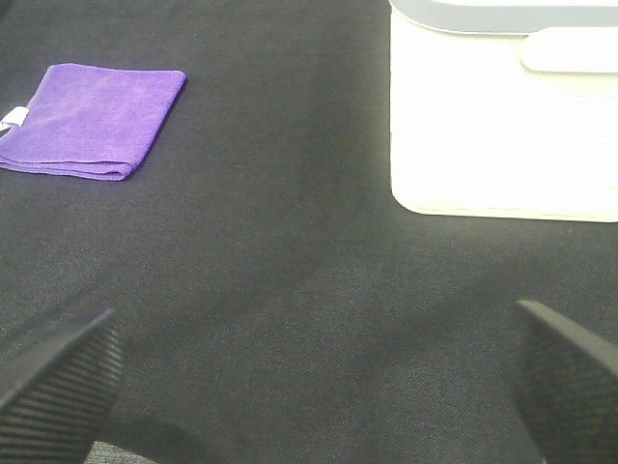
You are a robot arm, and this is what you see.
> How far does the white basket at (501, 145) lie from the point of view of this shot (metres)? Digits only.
0.352
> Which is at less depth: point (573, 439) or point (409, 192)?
point (573, 439)
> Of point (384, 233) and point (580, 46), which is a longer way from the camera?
point (384, 233)
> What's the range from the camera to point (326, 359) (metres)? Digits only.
0.360
